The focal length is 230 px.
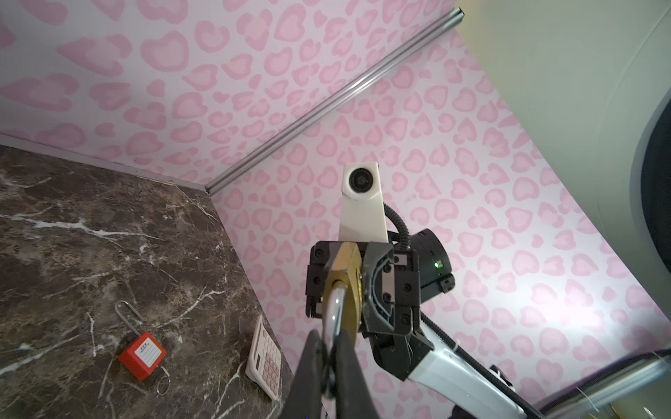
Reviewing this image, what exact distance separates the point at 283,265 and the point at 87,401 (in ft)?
1.734

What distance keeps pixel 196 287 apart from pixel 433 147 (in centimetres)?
73.9

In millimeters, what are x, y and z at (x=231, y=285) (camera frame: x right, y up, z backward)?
(-253, -191, -627)

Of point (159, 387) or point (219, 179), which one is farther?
point (219, 179)

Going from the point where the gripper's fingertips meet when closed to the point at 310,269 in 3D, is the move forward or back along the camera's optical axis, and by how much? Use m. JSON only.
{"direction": "forward", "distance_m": 0.131}

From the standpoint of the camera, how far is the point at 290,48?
51.9 centimetres

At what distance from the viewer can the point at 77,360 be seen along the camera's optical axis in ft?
0.939

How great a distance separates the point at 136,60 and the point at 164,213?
11.61 inches

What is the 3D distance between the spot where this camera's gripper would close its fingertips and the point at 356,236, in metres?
0.139

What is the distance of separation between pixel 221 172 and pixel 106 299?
0.493 meters

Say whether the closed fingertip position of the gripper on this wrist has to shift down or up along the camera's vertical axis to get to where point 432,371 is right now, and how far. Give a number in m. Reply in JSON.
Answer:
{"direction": "down", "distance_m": 0.130}

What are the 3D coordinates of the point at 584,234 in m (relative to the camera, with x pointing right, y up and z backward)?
(0.731, -0.066, -0.662)

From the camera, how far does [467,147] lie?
2.369ft

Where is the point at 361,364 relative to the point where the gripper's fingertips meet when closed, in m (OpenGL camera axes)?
(0.111, -0.396, -0.630)

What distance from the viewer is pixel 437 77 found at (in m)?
0.741

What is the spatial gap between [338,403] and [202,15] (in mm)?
499

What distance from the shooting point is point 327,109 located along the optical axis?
2.492ft

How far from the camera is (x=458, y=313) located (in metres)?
0.696

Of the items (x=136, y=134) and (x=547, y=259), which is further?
(x=547, y=259)

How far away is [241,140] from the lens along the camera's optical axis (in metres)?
0.698

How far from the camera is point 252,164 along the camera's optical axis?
79.5 centimetres

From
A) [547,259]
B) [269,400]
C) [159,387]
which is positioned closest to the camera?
[159,387]

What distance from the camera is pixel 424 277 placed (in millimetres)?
262

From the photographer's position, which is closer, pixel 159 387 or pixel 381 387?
pixel 159 387

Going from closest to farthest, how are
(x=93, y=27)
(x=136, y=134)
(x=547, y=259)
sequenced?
(x=93, y=27) → (x=136, y=134) → (x=547, y=259)

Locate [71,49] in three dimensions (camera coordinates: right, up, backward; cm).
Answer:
(-34.6, 20.4, -31.8)

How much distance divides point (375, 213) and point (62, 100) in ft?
1.640
